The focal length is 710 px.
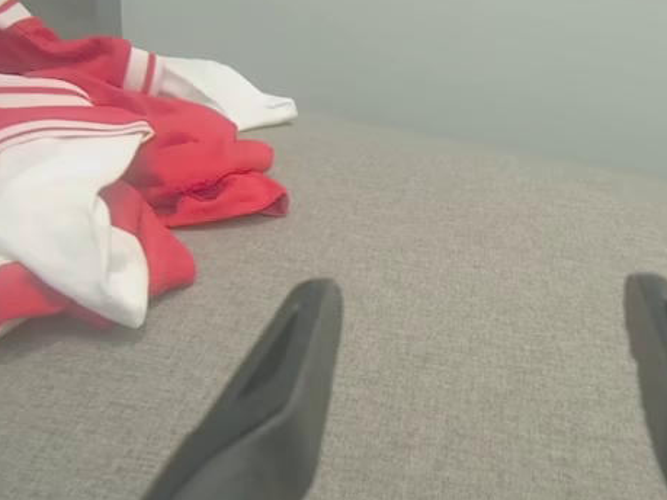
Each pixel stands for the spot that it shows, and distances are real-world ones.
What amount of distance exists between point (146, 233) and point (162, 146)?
2.88 inches

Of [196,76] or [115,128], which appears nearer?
[115,128]

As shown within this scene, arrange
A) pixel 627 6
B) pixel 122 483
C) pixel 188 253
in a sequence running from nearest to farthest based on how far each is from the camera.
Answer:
pixel 122 483
pixel 188 253
pixel 627 6

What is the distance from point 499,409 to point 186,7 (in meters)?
0.660

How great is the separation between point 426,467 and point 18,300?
15.0cm

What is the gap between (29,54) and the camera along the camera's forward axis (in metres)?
0.400

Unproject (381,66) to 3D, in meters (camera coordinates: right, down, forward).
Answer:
(0.052, -0.198, 0.780)

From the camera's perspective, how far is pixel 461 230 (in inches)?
14.50

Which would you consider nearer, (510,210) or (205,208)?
(205,208)

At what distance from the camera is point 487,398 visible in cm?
26.5

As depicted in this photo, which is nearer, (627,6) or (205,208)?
(205,208)

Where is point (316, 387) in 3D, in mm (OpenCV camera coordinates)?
(-2, 17, 92)

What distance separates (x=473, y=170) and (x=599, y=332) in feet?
0.589

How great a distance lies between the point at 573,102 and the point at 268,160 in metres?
0.473

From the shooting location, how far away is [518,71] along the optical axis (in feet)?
2.445

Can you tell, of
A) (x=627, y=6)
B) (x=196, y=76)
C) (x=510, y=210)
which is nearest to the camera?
(x=510, y=210)

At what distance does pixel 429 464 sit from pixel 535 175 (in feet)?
0.841

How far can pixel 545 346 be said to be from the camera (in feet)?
0.952

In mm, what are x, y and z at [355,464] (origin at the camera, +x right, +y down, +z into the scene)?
(7, 71, 240)

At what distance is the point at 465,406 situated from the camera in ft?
0.856

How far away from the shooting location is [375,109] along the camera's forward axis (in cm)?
80.4

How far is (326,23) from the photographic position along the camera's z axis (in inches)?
30.37

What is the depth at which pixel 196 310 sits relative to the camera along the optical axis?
30.2 cm
